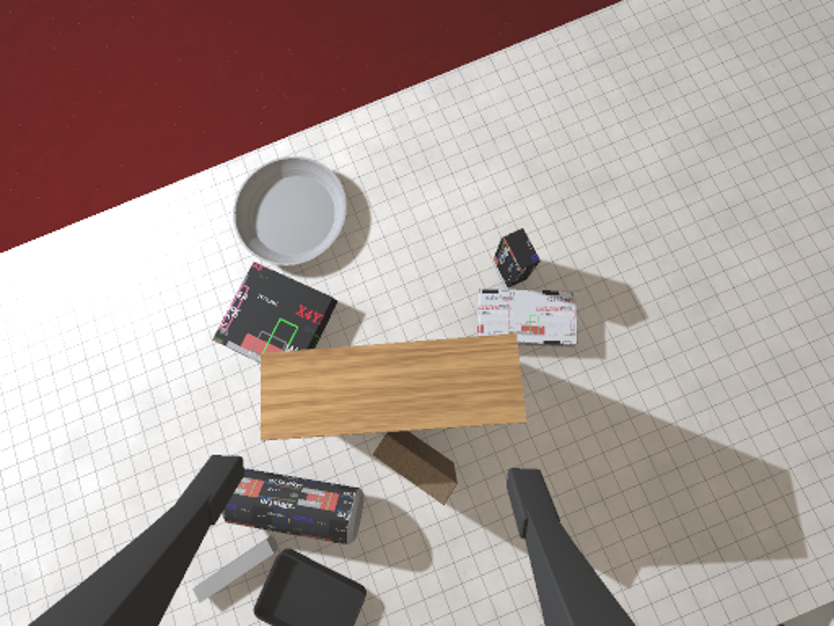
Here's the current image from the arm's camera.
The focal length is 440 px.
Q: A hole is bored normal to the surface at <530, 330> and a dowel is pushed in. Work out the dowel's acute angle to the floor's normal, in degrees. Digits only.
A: 0
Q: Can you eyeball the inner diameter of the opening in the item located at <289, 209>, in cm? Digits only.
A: 13.1
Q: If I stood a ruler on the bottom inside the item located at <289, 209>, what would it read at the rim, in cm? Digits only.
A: 1.6
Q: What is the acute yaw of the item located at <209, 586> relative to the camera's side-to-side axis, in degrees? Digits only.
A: 33
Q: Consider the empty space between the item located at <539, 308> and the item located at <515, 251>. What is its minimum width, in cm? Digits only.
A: 0.6
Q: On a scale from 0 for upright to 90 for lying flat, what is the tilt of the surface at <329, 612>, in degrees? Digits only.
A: 90
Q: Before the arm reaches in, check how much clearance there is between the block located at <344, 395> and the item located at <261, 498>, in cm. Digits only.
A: 5.3
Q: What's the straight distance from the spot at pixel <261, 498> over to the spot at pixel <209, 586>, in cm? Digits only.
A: 12.1
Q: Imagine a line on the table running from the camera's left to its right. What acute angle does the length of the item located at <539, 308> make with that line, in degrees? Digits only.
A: 2
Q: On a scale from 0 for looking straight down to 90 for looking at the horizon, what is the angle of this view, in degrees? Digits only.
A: 11
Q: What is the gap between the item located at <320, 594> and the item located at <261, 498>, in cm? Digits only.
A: 2.6
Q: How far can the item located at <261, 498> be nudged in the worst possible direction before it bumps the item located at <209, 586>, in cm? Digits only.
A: 1.6
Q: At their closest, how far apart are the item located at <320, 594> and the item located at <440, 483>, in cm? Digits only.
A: 13.6
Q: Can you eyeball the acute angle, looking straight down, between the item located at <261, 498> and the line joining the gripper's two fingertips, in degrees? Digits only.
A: 6
